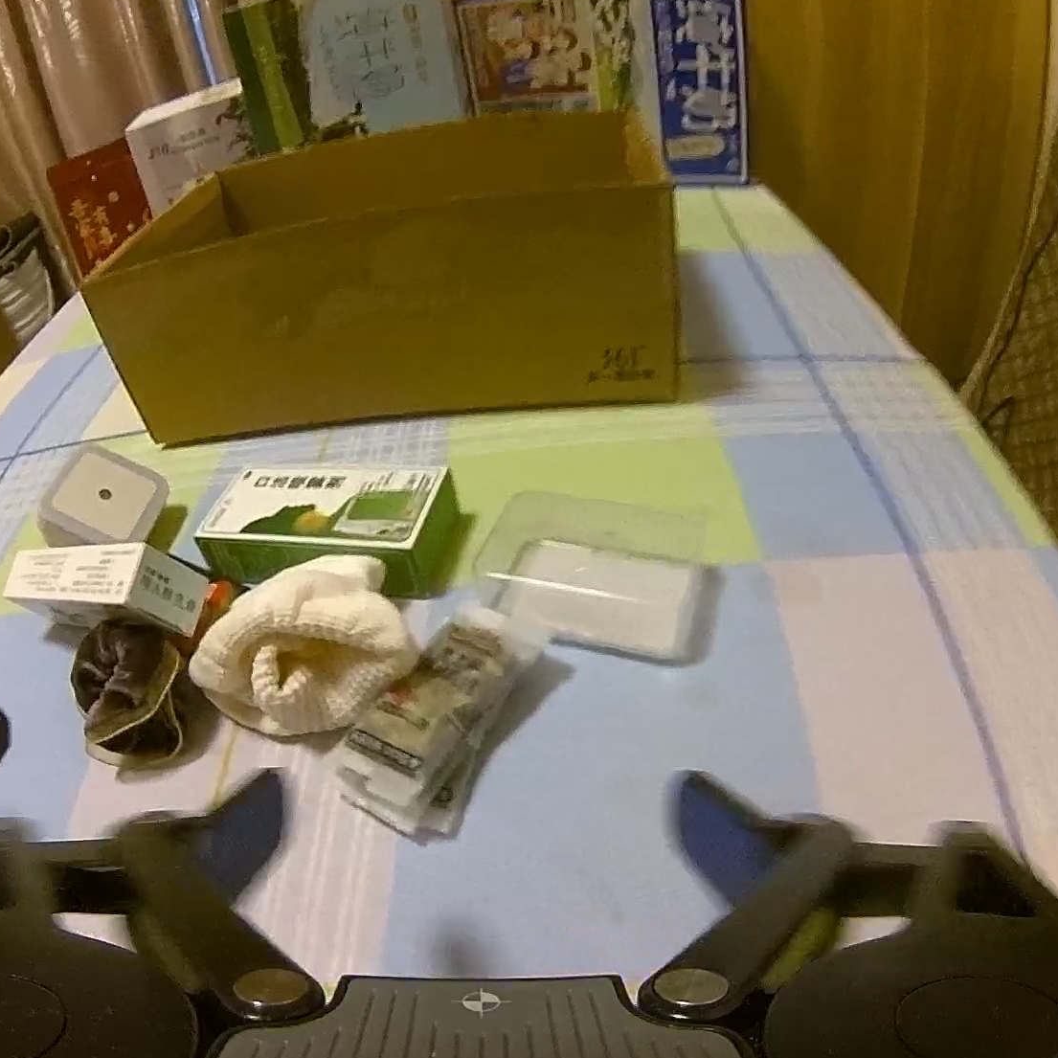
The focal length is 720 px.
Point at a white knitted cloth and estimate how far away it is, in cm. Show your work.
Pixel: (308, 648)
Edges: (255, 586), (364, 708)
Span in the image = √((364 − 255)² + (708 − 586)²) = 164 px
Real span ≈ 5.9 cm
Depth = focal length × real span ÷ span in the image = 720 × 5.9 ÷ 164 = 25.9 cm
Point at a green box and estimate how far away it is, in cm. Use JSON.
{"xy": [277, 519], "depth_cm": 31.9}
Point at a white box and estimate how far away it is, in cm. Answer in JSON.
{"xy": [85, 588], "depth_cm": 27.0}
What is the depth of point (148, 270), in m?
0.334
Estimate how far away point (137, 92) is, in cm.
119.1
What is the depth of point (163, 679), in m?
0.261
